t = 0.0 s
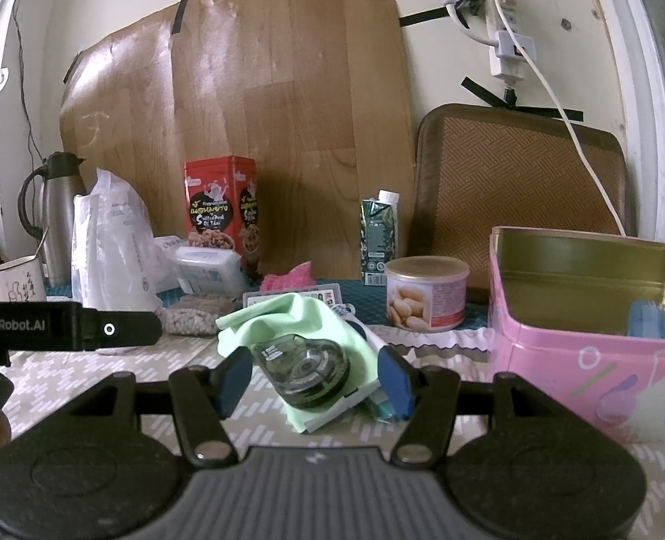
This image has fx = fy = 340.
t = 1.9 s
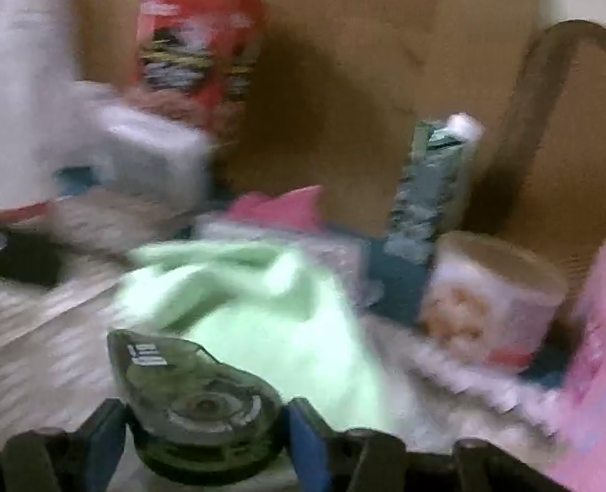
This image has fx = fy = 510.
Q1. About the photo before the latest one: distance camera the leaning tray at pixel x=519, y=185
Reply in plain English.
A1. The leaning tray at pixel x=519, y=185 sits about 431 millimeters away.

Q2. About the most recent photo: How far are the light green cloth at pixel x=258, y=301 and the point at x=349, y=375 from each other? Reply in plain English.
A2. The distance is about 57 millimeters.

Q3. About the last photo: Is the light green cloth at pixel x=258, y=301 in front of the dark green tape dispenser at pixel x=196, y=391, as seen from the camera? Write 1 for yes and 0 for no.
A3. 0

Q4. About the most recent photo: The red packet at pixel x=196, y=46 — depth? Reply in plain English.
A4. Approximately 400 millimeters.

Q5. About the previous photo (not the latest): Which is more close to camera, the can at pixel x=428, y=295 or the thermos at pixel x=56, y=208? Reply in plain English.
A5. The can is closer.

